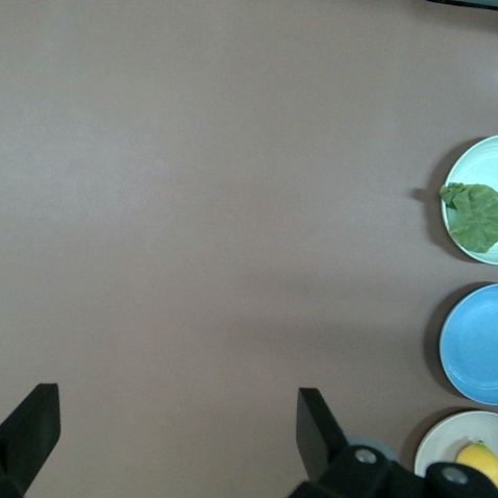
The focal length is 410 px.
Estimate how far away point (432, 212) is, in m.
0.632
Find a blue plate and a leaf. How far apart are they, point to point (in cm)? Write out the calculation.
Blue plate: pixel (487, 339), depth: about 64.5 cm
Leaf: pixel (482, 221), depth: about 62.0 cm
Difference in the image plane: about 18.9 cm
Depth difference = 64.5 - 62.0 = 2.5 cm
Distance = sqrt(difference in the image plane^2 + depth difference^2) = sqrt(18.9^2 + 2.5^2) = 19.1 cm
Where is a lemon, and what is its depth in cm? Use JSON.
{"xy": [475, 455], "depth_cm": 64.1}
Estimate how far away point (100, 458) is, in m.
0.654
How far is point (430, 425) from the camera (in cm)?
66.3
